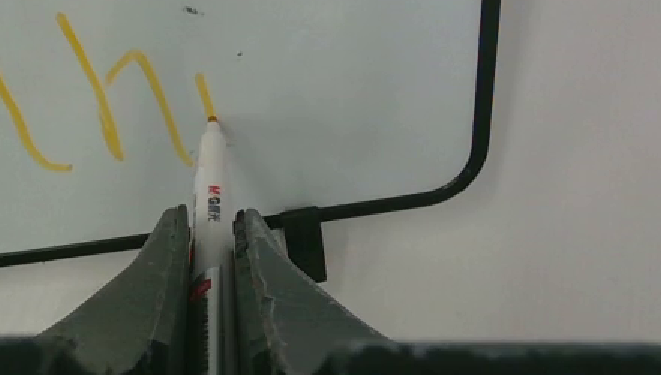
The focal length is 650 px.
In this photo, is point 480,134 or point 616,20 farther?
point 616,20

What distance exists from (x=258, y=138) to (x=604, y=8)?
0.19 m

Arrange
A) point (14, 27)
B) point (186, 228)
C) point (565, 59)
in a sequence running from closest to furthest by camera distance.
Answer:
point (186, 228) → point (14, 27) → point (565, 59)

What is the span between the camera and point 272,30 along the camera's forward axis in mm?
193

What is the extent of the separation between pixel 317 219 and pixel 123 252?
0.08 metres

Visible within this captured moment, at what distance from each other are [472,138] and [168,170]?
102 mm

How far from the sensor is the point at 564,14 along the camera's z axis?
12.23 inches

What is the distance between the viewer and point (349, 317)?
0.09 meters

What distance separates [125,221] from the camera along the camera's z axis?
0.22m

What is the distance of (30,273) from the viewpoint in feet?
0.78

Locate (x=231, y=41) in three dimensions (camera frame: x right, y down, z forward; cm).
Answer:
(-3.0, -4.4, 19.3)

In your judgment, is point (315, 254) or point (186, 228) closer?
point (186, 228)

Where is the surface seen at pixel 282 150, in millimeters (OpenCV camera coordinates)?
(-17, -12, 216)

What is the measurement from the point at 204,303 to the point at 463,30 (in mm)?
131

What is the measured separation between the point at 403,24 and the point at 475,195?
0.10 m

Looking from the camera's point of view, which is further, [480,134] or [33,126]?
[480,134]

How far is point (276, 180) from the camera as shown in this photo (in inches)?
8.75

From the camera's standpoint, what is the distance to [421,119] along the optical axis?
0.22m

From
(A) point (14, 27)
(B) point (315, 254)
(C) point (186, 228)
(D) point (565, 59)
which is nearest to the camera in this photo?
(C) point (186, 228)

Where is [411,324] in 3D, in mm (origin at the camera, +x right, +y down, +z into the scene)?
(29, 50, 252)

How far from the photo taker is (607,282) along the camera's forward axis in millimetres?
268

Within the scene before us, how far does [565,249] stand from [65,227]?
19.0 cm

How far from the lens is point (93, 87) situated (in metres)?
0.19
